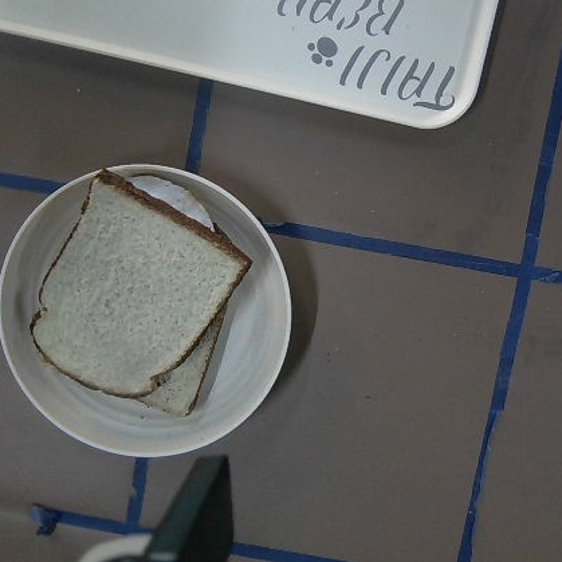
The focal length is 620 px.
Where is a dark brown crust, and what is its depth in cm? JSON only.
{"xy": [220, 240], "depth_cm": 39.9}
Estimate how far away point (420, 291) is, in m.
0.44
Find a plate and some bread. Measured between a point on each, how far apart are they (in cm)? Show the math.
Plate: at (118, 425), depth ≈ 43.7 cm
Bread: at (140, 282), depth ≈ 40.1 cm
Gap across the image ≈ 10.7 cm
Depth gap = 43.7 - 40.1 = 3.6 cm
Straight-line distance = √(gap across the image² + depth gap²) = √(10.7² + 3.6²) = 11.3 cm
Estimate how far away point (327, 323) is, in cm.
44.6
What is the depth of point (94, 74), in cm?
43.3
